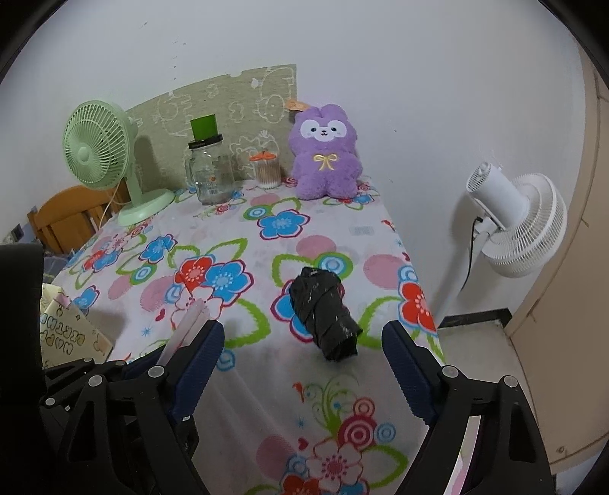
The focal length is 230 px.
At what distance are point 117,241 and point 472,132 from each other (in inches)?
35.65

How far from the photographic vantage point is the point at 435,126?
444 mm

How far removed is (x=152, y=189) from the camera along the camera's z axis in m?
0.586

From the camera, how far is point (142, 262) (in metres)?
0.322

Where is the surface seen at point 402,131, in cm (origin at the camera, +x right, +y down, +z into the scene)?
(24.2, -31.1, 46.8)

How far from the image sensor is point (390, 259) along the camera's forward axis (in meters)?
0.289

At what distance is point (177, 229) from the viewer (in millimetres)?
396

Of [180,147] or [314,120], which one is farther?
[180,147]

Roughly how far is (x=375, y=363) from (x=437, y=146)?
557mm

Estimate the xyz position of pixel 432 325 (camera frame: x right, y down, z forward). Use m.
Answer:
(0.132, 0.066, 0.205)

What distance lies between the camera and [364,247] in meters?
0.311

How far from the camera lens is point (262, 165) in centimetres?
46.7

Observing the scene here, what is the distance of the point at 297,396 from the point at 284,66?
0.589m

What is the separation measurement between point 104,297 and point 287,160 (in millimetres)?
490

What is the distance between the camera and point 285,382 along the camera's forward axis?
0.575 ft

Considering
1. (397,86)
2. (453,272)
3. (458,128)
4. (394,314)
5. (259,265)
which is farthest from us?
(453,272)

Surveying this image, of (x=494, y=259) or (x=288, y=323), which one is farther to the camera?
(x=494, y=259)

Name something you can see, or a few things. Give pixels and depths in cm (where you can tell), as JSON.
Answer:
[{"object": "wall", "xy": [396, 120], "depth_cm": 45.2}, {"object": "white floor fan", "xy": [514, 224]}]
